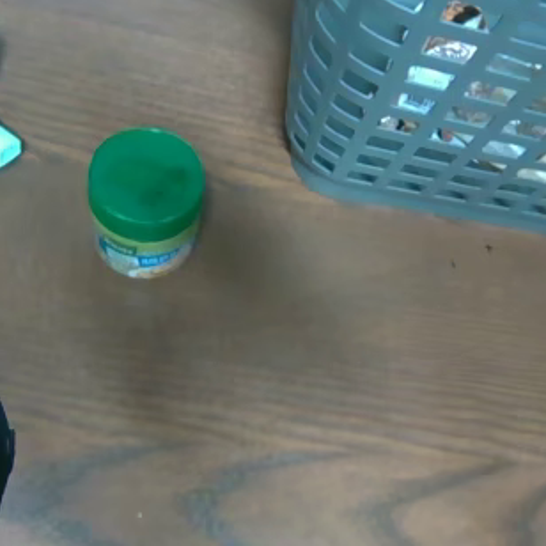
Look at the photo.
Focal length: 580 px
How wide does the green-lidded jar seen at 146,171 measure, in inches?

About 2.4 in.

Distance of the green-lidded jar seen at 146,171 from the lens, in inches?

About 13.0 in.

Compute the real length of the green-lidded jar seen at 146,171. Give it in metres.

About 0.095 m.

